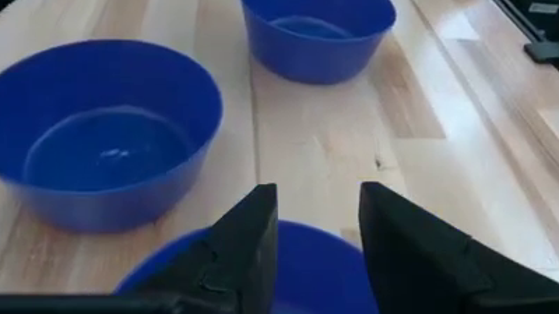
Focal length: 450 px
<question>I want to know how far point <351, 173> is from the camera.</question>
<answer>0.277 meters or so.</answer>
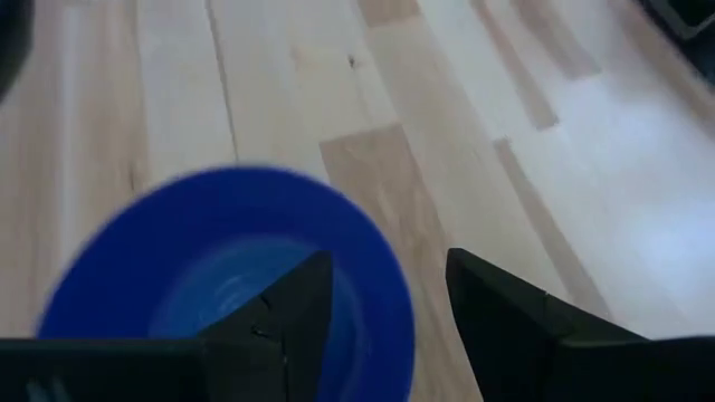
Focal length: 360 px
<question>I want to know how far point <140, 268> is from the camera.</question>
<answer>0.138 meters or so.</answer>
